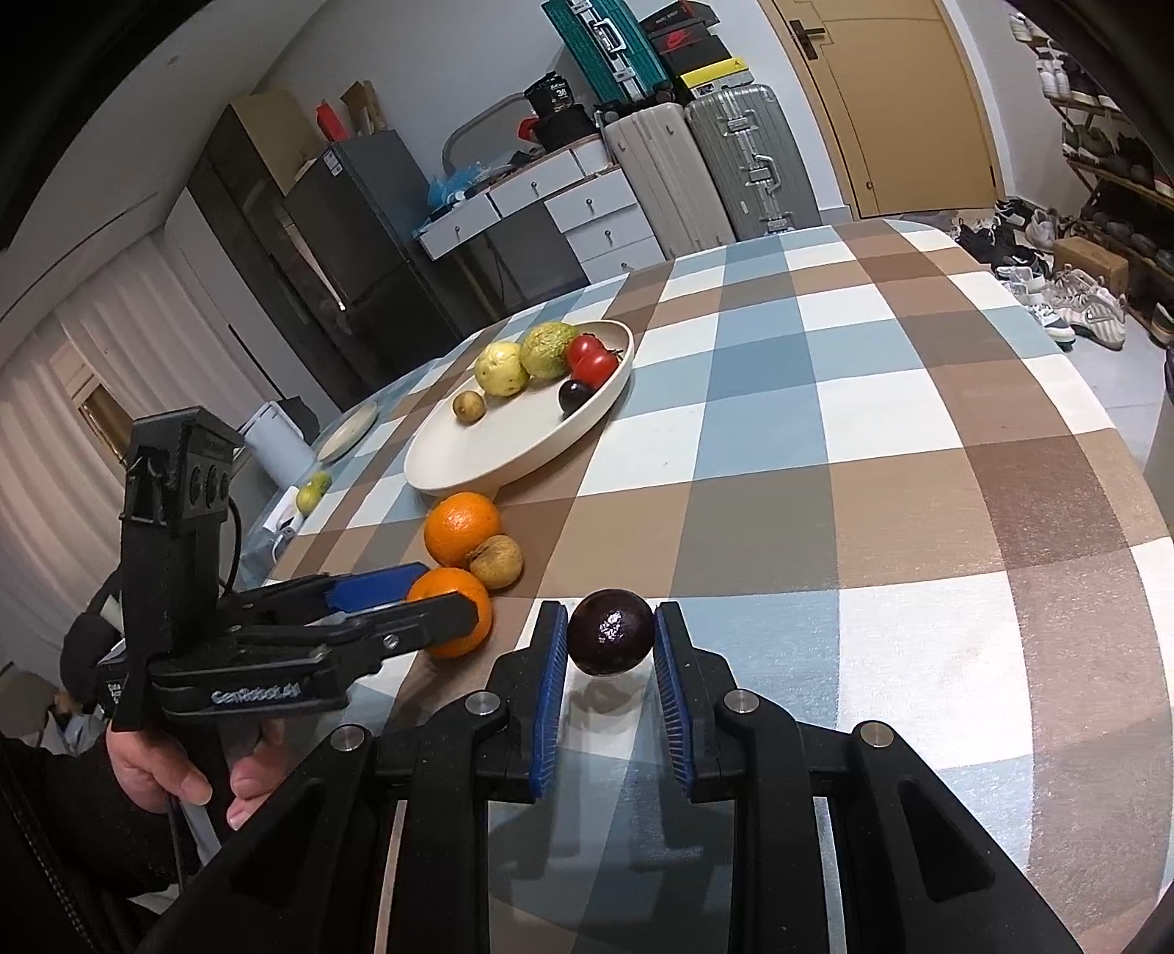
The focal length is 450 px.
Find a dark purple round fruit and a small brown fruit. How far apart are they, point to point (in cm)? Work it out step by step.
Dark purple round fruit: pixel (613, 627), depth ≈ 11.5 cm
Small brown fruit: pixel (495, 561), depth ≈ 20.9 cm
Offset in the image plane ≈ 5.5 cm
Depth offset = 20.9 - 11.5 = 9.4 cm
Straight-line distance = sqrt(offset in the image plane^2 + depth offset^2) = sqrt(5.5^2 + 9.4^2) = 10.9 cm
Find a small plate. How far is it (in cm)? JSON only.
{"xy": [356, 425], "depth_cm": 93.2}
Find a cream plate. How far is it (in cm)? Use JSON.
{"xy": [458, 461], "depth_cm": 33.8}
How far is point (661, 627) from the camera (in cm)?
10.9
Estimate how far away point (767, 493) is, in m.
0.187
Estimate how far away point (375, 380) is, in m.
2.472
